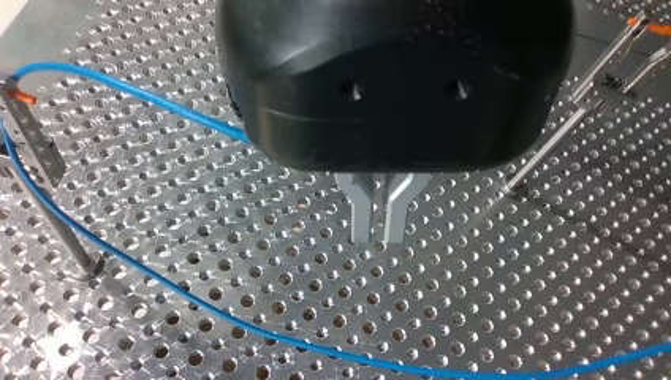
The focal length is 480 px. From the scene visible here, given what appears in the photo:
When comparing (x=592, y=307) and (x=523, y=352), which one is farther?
(x=592, y=307)

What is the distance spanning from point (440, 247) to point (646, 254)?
175 mm

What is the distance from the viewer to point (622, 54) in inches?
10.53

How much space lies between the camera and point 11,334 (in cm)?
26.9

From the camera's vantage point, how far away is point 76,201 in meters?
0.316

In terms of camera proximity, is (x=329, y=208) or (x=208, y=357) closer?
(x=208, y=357)

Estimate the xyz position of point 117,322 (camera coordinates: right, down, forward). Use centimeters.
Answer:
(-13.1, 7.2, 28.5)

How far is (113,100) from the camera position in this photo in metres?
0.357

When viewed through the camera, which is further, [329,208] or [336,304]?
[329,208]

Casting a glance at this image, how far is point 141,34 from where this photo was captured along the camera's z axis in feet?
1.294

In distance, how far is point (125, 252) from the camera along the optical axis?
30.3 cm

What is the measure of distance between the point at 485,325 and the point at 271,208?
0.554 ft

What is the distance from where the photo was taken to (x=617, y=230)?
1.284 ft

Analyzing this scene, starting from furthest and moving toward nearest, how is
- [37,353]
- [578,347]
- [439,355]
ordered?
[578,347]
[439,355]
[37,353]

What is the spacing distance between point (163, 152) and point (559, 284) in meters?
0.303

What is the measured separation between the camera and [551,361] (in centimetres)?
32.4

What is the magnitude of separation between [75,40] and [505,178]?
0.359m

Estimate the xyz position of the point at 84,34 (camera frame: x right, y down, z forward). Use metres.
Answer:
(-0.202, -0.132, 0.382)

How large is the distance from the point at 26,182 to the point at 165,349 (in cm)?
13.1

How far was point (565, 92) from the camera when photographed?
46.1 centimetres

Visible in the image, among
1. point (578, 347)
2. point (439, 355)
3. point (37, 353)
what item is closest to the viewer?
point (37, 353)

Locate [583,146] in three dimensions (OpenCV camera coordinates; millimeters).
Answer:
(217, -48, 430)

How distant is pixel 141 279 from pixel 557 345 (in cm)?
27.8
